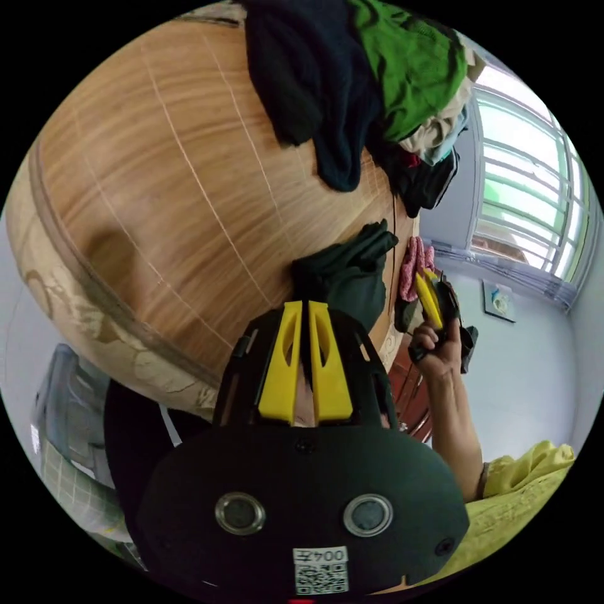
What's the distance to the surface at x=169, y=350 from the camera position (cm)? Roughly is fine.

11 cm

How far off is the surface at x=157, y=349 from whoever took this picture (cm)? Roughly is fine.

11 cm

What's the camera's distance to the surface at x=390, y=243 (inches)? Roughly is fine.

13 in

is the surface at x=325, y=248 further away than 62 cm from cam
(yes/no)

no

